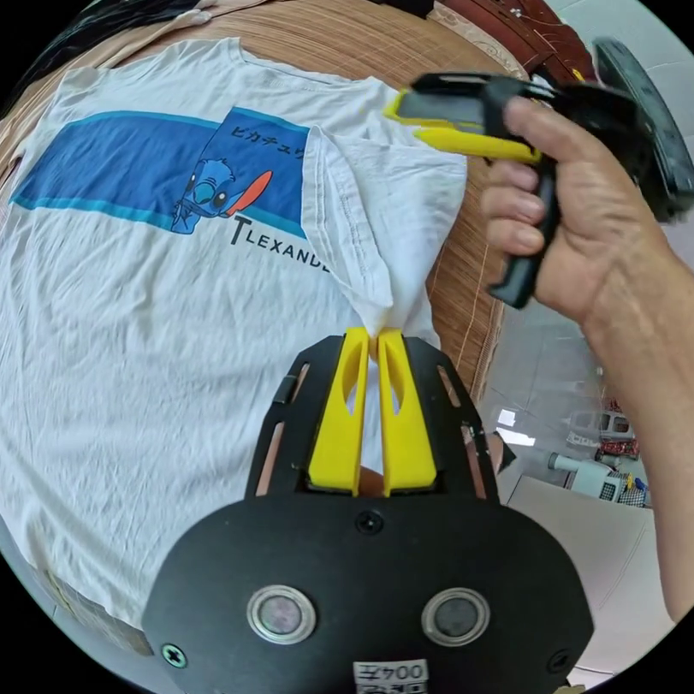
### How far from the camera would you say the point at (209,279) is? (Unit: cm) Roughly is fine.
20 cm

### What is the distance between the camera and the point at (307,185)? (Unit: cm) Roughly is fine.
23 cm

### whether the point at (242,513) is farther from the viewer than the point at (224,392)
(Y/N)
N

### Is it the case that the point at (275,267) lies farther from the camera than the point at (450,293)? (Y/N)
N

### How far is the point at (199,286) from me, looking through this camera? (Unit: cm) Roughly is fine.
20 cm

